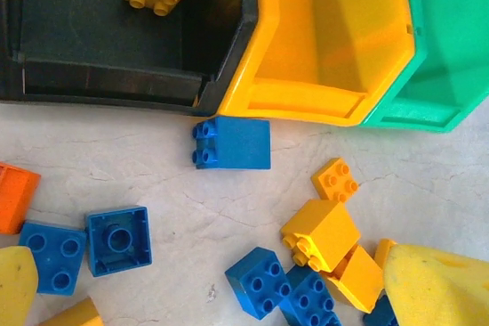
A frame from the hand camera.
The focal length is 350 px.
Operator: How far am I from the blue brick, measured at the fingertips? Round it.
Robot: Around 0.12 metres
Operator: Looking at the gripper, is the black bin at column 3, row 24 off to its left or its right?
Robot: Left
Operator: Does the green bin at column 452, row 51 lie left or right of the jaws?
Robot: Right
Operator: tool tip to the yellow bin at column 283, row 86, in tool frame
Round it.
Robot: 0.05 metres to the right, 0.00 metres up, 0.14 metres forward
Operator: Gripper frame: the black bin at column 3, row 24's up/down offset from the tool axis? Round it.
Robot: 0.05 metres up
